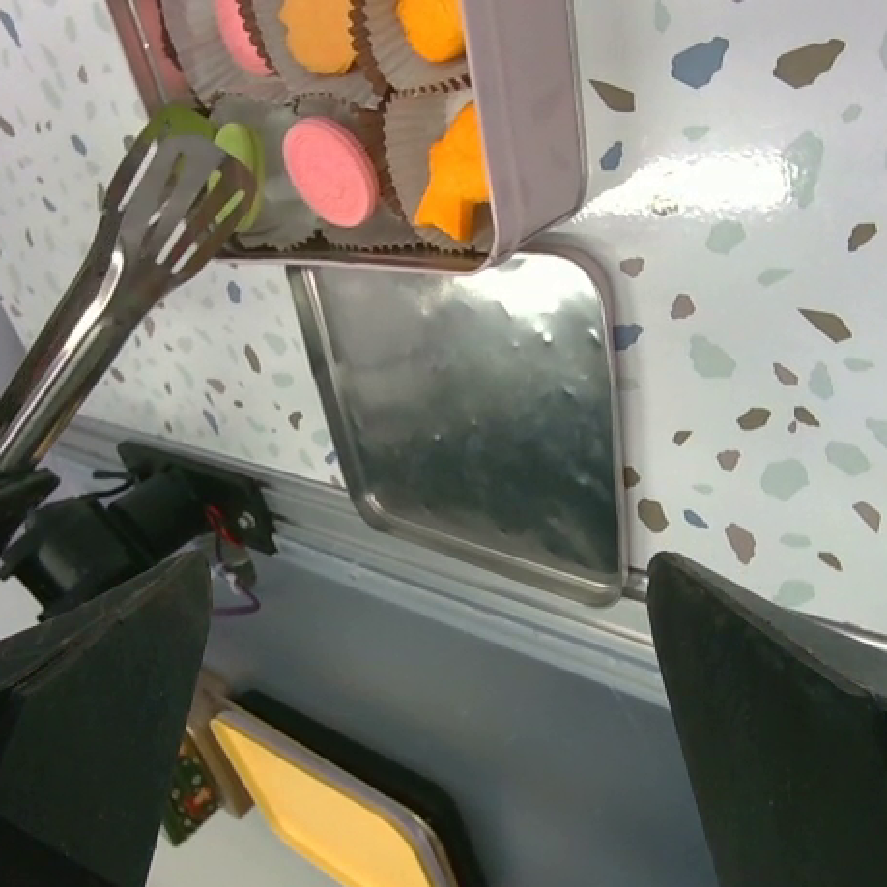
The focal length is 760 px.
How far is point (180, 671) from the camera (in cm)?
13.2
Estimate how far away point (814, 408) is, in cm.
27.4
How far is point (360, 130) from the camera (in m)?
0.292
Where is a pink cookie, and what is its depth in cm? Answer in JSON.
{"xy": [331, 169], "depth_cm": 29.6}
